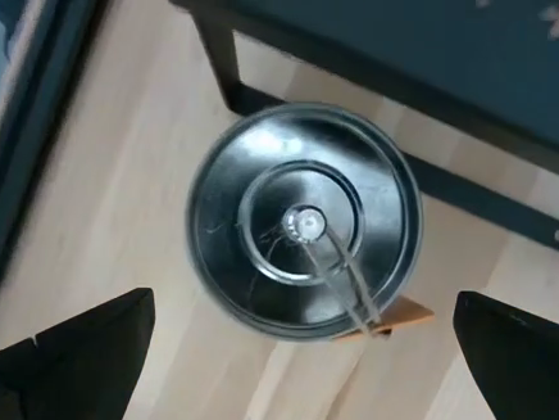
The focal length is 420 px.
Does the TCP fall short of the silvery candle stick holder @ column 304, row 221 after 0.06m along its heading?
no
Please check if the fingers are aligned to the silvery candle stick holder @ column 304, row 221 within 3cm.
yes
